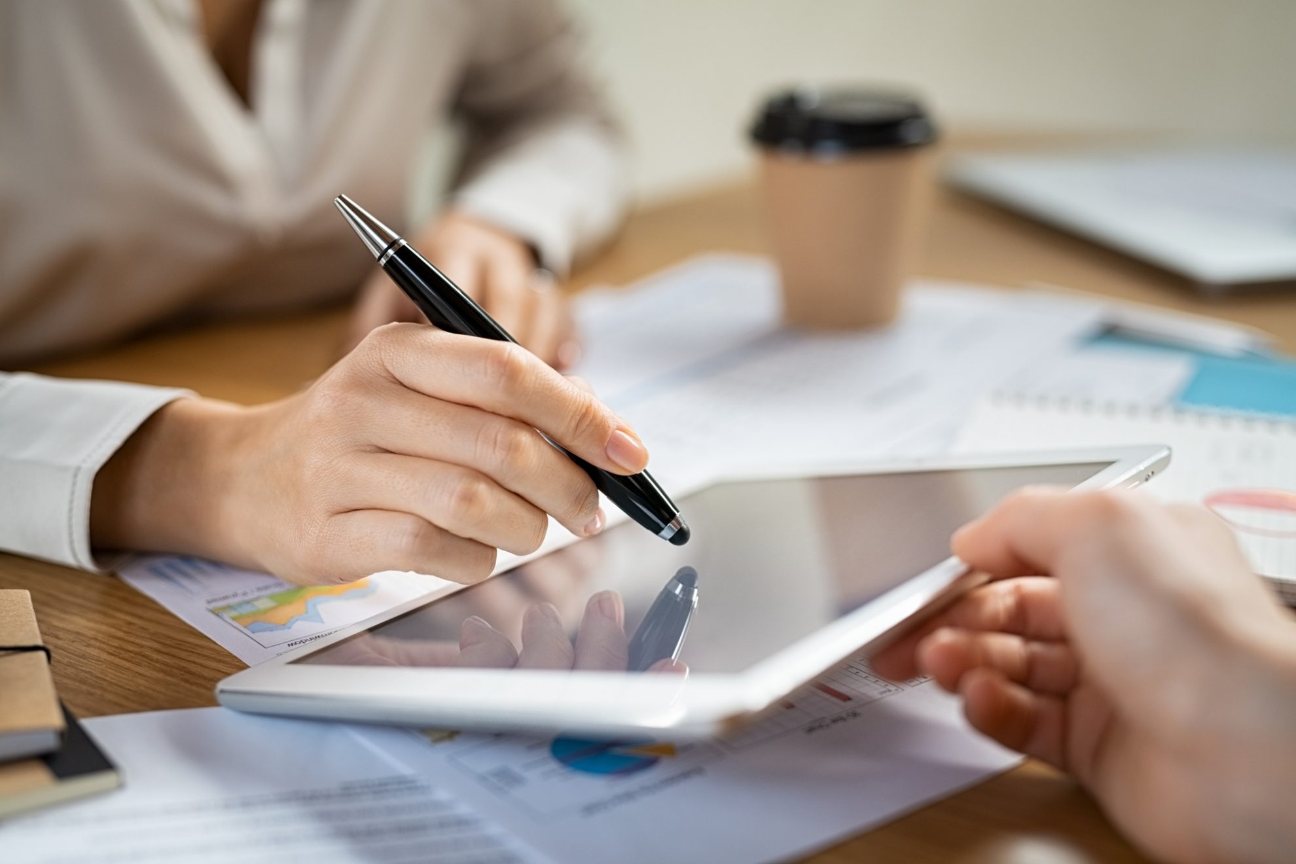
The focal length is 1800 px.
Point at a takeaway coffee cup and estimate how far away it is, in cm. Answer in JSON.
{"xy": [842, 198], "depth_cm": 81.9}
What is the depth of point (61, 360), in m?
0.837
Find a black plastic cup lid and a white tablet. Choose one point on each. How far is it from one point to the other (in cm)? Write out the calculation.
Black plastic cup lid: pixel (842, 121), depth ≈ 80.4 cm
White tablet: pixel (677, 608), depth ≈ 51.3 cm
Gap across the image ≈ 20.4 cm
Depth gap = 80.4 − 51.3 = 29.1 cm
Total distance = √(gap across the image² + depth gap²) = √(20.4² + 29.1²) = 35.5 cm
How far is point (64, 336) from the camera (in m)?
0.829
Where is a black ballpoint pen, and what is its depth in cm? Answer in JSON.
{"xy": [486, 328], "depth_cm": 54.9}
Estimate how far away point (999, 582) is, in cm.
51.7
